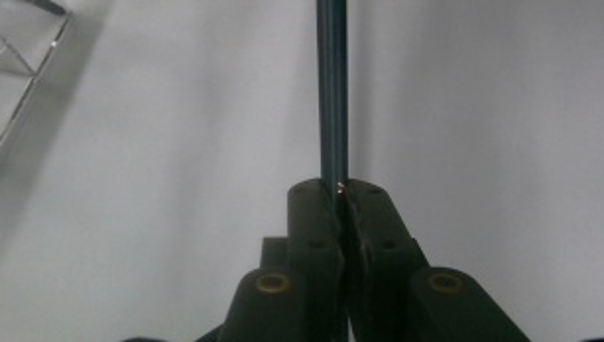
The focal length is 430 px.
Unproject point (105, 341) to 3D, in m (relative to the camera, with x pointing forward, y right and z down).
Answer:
(0.149, -0.071, 0.061)

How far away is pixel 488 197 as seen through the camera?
0.182 metres

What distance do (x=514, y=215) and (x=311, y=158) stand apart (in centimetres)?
8.8

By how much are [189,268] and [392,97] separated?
118mm

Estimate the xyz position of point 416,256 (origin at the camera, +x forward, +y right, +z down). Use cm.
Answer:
(7.5, 2.0, 1.5)

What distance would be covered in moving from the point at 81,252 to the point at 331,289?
126 mm

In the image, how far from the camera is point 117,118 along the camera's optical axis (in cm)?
18.7

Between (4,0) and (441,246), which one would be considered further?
(4,0)

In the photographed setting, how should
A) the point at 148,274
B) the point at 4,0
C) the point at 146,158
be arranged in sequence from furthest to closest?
1. the point at 4,0
2. the point at 146,158
3. the point at 148,274

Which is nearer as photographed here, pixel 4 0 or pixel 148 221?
pixel 148 221

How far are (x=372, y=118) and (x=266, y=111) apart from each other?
0.158 ft

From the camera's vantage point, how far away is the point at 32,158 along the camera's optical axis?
0.177 m

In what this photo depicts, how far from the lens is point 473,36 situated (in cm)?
21.9

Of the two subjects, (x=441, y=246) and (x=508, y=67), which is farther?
(x=508, y=67)

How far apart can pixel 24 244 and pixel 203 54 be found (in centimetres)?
11.3

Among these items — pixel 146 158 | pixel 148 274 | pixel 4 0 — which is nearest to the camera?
pixel 148 274

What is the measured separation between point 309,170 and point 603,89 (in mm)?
150

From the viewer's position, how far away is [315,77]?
203mm

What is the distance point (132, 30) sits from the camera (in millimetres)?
208

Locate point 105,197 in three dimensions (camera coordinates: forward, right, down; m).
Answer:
(0.172, -0.080, 0.011)

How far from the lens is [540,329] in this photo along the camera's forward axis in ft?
0.528

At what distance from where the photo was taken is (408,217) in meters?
0.176

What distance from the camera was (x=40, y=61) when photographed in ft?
0.634
